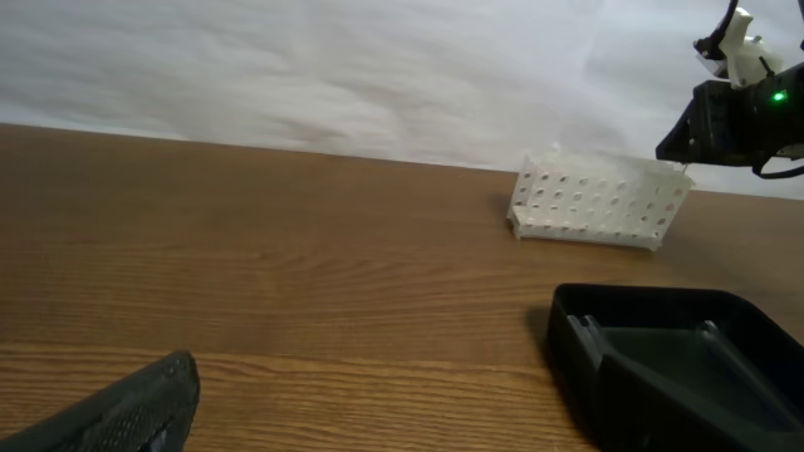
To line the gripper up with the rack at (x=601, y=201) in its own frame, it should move 227 mm to the right and 105 mm down.
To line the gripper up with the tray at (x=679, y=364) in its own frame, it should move 230 mm to the right and 175 mm down.
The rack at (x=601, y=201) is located 442 mm from the end effector's fingertips.
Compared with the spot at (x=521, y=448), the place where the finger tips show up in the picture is higher.
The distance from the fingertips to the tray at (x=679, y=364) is 342 mm.
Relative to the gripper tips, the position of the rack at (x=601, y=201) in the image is higher.
